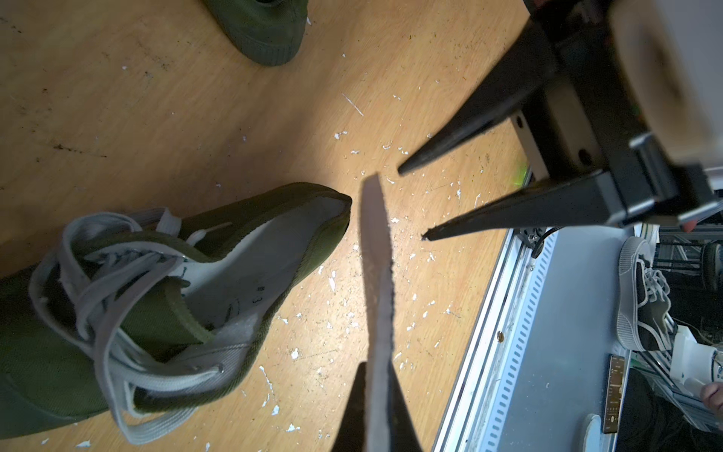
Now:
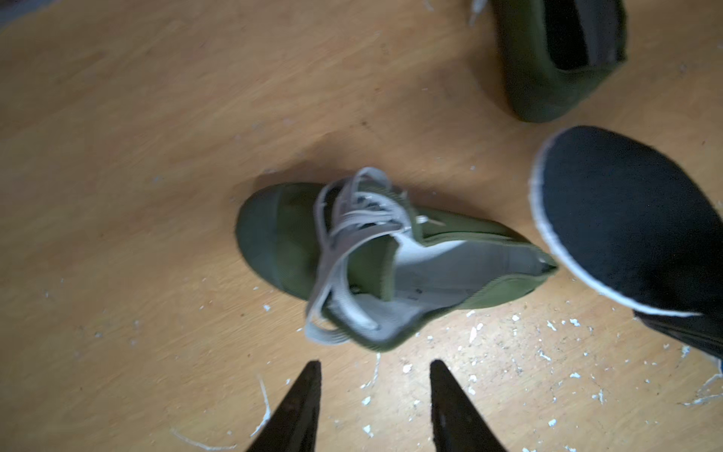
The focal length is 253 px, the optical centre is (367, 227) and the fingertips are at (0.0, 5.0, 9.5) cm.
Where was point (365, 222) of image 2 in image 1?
[119, 286]
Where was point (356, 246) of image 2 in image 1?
[120, 323]
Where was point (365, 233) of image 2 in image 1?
[127, 299]
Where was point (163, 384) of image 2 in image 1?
out of view
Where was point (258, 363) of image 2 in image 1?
out of view
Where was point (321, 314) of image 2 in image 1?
[140, 410]
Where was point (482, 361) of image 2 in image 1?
[351, 296]
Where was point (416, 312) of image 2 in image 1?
[255, 319]
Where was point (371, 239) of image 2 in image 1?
[140, 299]
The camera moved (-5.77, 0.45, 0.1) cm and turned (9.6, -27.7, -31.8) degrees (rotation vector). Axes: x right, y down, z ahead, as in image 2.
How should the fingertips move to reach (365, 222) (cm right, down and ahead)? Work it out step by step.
Match in image 1: (119, 286)
Lens distortion: small
Without the rotation = (119, 286) rotated by (-9.6, 27.7, 31.8) degrees = (281, 231)
Parallax in x = 281 − 365 = -84 px
Pixels from centre = 281 − 367 = -86 px
Depth = (focal length × move right − pixels from centre × move ahead) ÷ parallax = (253 × (-5.77) − (-86) × 0.1) ÷ (-84) = (-1459.81 − (-8.6)) ÷ (-84) = -1451.21 ÷ (-84) = 17.3 cm
Right of the camera = (x − centre x) × depth ÷ focal length = (365 − 367) × 17.3 ÷ 253 = -0.1 cm
Down from the camera = (y − centre y) × depth ÷ focal length = (222 − 227) × 17.3 ÷ 253 = -0.3 cm
From the fingertips = (right, down, depth) − fingertips = (-0.1, -0.3, 17.3) − (0.0, 5.0, 9.5) = (-0.1, -5.3, 7.8) cm
Between the fingers? no
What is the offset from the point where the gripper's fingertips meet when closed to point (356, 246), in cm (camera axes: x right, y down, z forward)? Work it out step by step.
Match in image 1: (120, 323)
Lens distortion: small
Without the rotation = (120, 323) rotated by (-9.6, 27.7, 31.8) degrees = (266, 254)
Parallax in x = 266 − 356 = -90 px
Pixels from centre = 266 − 367 = -101 px
Depth = (focal length × move right − pixels from centre × move ahead) ÷ parallax = (253 × (-5.77) − (-101) × 0.1) ÷ (-90) = (-1459.81 − (-10.1)) ÷ (-90) = -1449.71 ÷ (-90) = 16.1 cm
Right of the camera = (x − centre x) × depth ÷ focal length = (356 − 367) × 16.1 ÷ 253 = -0.7 cm
Down from the camera = (y − centre y) × depth ÷ focal length = (246 − 227) × 16.1 ÷ 253 = 1.2 cm
From the fingertips = (right, down, depth) − fingertips = (-0.7, 1.2, 16.1) − (0.0, 5.0, 9.5) = (-0.7, -3.8, 6.6) cm
Between the fingers? no
